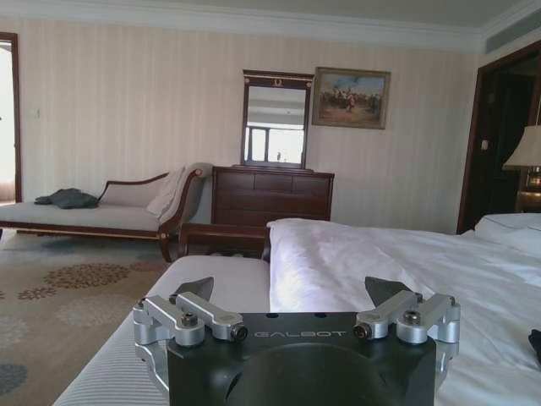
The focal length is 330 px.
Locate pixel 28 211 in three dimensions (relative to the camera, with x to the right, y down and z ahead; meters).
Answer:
(-2.107, 0.027, 2.857)

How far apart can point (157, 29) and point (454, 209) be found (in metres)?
3.702

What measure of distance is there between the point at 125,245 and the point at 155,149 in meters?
1.037

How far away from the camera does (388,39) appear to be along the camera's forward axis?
345.8cm

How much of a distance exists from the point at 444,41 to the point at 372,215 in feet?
6.475

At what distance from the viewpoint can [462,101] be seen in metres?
3.563

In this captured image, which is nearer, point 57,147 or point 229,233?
point 229,233

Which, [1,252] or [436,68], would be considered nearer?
[1,252]

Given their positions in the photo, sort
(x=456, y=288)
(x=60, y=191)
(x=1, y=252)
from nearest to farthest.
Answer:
1. (x=456, y=288)
2. (x=1, y=252)
3. (x=60, y=191)

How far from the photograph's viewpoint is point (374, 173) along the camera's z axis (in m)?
3.624

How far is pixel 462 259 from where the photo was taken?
115.6 centimetres

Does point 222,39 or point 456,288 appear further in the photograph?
point 222,39

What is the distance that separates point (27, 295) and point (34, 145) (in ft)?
6.857

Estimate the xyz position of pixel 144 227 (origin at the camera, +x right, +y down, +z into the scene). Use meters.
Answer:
(-1.093, 0.166, 2.863)

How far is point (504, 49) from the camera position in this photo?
10.270ft

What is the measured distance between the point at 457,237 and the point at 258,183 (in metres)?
1.845

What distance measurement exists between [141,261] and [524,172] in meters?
3.181

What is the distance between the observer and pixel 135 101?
3.438 metres

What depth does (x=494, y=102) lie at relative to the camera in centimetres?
338.9

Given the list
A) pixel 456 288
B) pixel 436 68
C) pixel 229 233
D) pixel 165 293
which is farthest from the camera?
pixel 436 68

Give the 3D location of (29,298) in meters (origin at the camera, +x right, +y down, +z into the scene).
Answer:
(-1.467, 0.546, 1.996)

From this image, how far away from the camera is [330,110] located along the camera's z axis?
11.538ft

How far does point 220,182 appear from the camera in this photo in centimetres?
310.1
